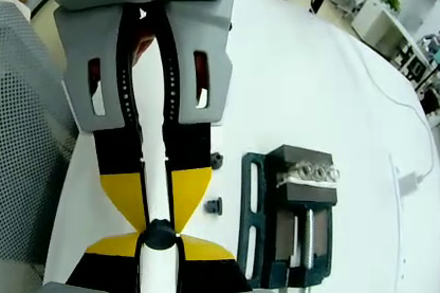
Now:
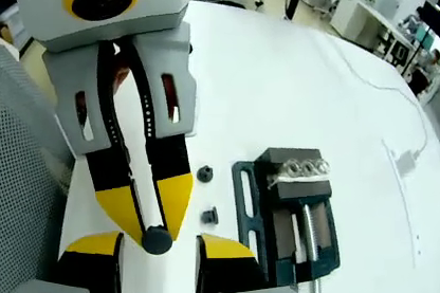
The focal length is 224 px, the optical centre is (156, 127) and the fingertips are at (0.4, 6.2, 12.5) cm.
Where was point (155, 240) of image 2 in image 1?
[158, 235]
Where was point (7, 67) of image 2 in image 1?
[16, 26]
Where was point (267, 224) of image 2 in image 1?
[269, 223]
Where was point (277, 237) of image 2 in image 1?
[277, 238]
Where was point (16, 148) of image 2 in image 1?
[18, 113]
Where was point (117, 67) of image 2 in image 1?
[141, 34]
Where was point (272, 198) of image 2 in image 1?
[279, 197]
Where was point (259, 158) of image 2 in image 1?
[272, 152]
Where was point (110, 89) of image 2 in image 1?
[129, 59]
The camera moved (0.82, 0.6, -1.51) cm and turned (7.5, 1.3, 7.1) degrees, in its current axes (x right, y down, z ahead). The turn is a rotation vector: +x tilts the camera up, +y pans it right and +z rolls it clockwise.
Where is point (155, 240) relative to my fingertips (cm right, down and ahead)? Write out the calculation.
Same point in image 1: (158, 235)
Lens distortion: too large to triangulate
Estimated depth ≈ 11.7 cm
Right of the camera ≈ -0.1 cm
Down from the camera ≈ 6.5 cm
Offset = (right, down, depth) − fingertips = (-0.1, 6.5, 11.7) − (0.4, 6.2, 12.5) = (-0.5, 0.3, -0.8) cm
Between the fingers? yes
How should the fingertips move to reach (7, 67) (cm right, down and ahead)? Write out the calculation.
Same point in image 1: (16, 26)
Lens distortion: too large to triangulate
Estimated depth ≈ 18.3 cm
Right of the camera ≈ -14.9 cm
Down from the camera ≈ -6.1 cm
Offset = (right, down, depth) − fingertips = (-14.9, -6.1, 18.3) − (0.4, 6.2, 12.5) = (-15.3, -12.3, 5.8) cm
Between the fingers? no
